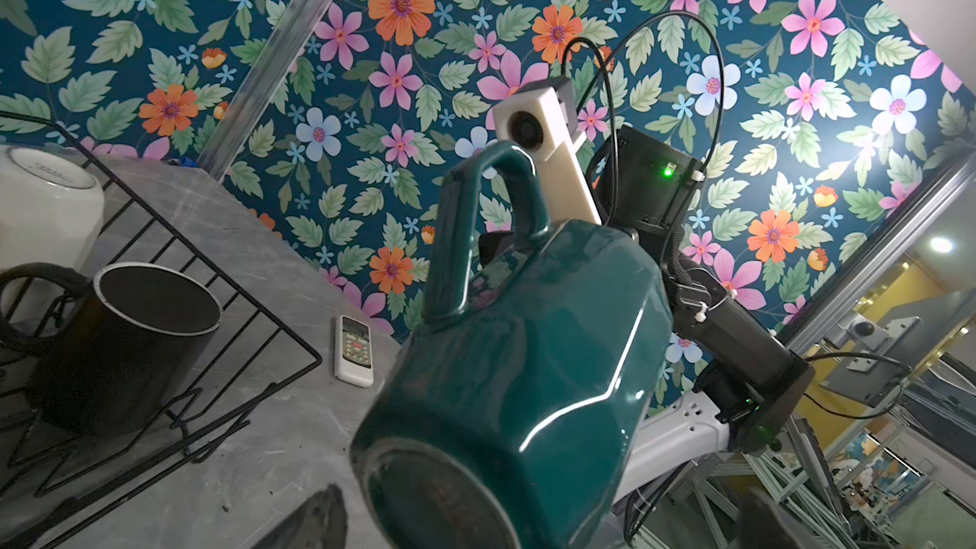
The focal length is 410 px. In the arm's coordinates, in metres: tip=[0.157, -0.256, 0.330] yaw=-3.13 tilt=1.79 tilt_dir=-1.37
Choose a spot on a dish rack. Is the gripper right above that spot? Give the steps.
Dish rack: at (69, 491)
Spot straight below the gripper: (538, 517)
Offset right in the picture ≈ -0.186 m
Offset up in the picture ≈ 0.181 m
Picture right, in the arm's axes = (cos(yaw), sin(yaw)) = (cos(-3.13), sin(-3.13)) = (-1.000, -0.012)
Picture up, in the arm's axes = (-sin(yaw), cos(yaw)) = (0.012, -1.000)
Move = offset right × picture right + offset up × picture up = -0.186 × (-1.000, -0.012) + 0.181 × (0.012, -1.000) = (0.188, -0.179) m
Target = tip + move = (0.157, -0.256) + (0.188, -0.179) = (0.345, -0.435) m
Distance to move = √(0.188² + (-0.179)²) = 0.260 m
Lined up (within 0.02 m)? 0.260 ≥ 0.02, so no
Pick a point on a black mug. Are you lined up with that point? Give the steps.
Black mug: at (138, 331)
Spot straight below the gripper: (538, 517)
Offset right in the picture ≈ -0.207 m
Offset up in the picture ≈ 0.189 m
Picture right, in the arm's axes = (cos(yaw), sin(yaw)) = (cos(-3.13), sin(-3.13)) = (-1.000, -0.012)
Picture up, in the arm's axes = (-sin(yaw), cos(yaw)) = (0.012, -1.000)
Move = offset right × picture right + offset up × picture up = -0.207 × (-1.000, -0.012) + 0.189 × (0.012, -1.000) = (0.209, -0.187) m
Target = tip + move = (0.157, -0.256) + (0.209, -0.187) = (0.366, -0.443) m
Distance to move = √(0.209² + (-0.187)²) = 0.280 m
Lined up (within 0.02 m)? 0.280 ≥ 0.02, so no
